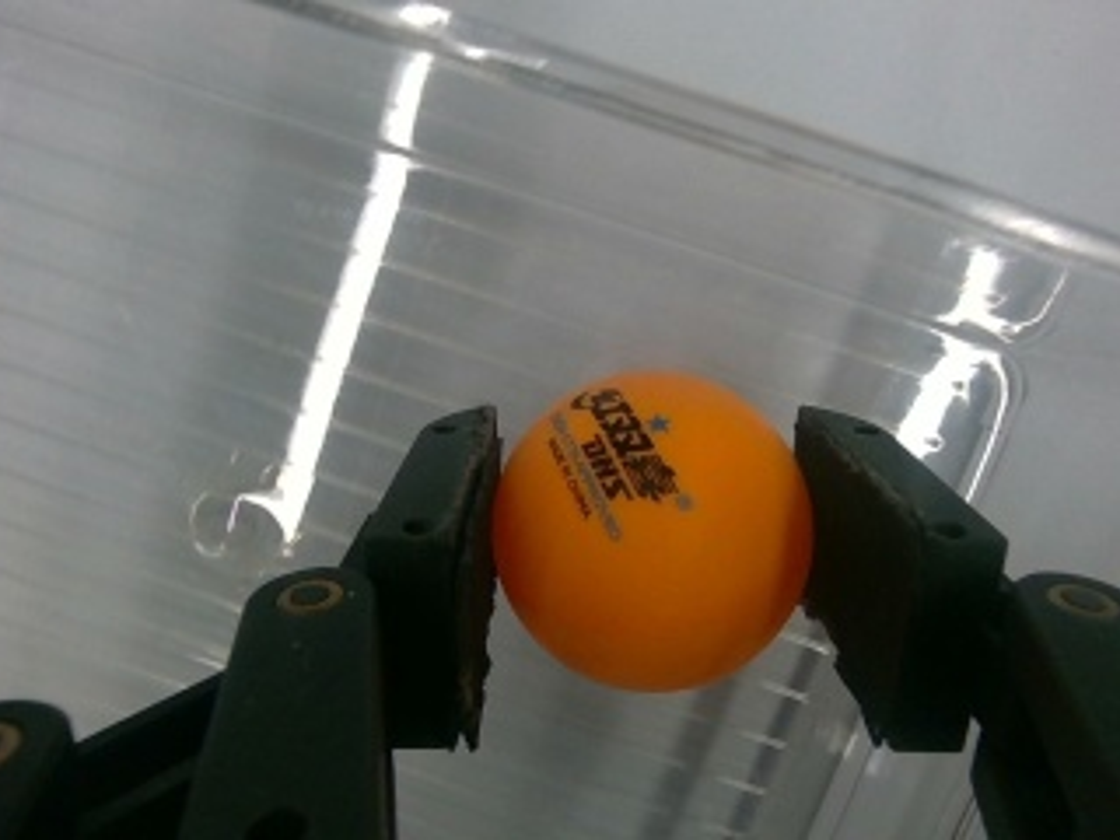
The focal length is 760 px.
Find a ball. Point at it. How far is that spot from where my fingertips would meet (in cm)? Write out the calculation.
Where the fingertips would meet: pixel (645, 470), depth: about 11.4 cm
Ball: pixel (652, 530), depth: about 7.9 cm
Forward = object depth - fingertip depth = 7.9 - 11.4 = -3.5 cm
Right of the fingertips: about -0.2 cm
Down from the fingertips: about 0.4 cm
Total distance = sqrt(forward^2 + right^2 + down^2) = sqrt((-3.5)^2 + (-0.2)^2 + 0.4^2) = 3.5 cm
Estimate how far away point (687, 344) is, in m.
0.14
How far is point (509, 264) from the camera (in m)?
0.14
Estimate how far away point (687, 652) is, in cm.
8.2
